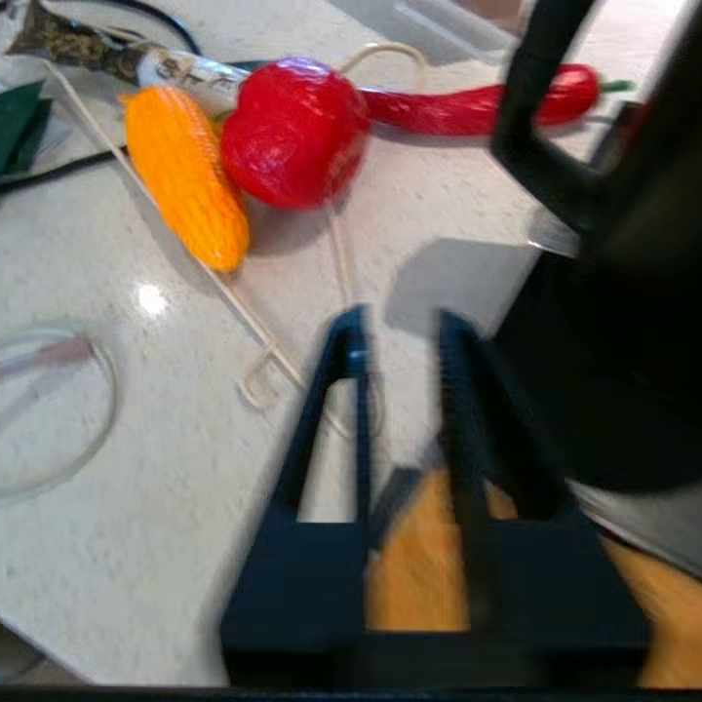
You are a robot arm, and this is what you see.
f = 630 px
Going from the red toy tomato located at (295,125) to the handle located at (561,181), what are the camera-frame left/right, up/down and forward/back distances?
right by 12.3 centimetres, then down by 3.3 centimetres, then back by 1.8 centimetres
Would the red toy tomato located at (295,125) turn out narrow enough for fingers spreading to 3 centimetres? True or false?
false
If the red chili were picked up and set down at the red toy tomato located at (295,125), which way would it have moved across the image: left or right?
left
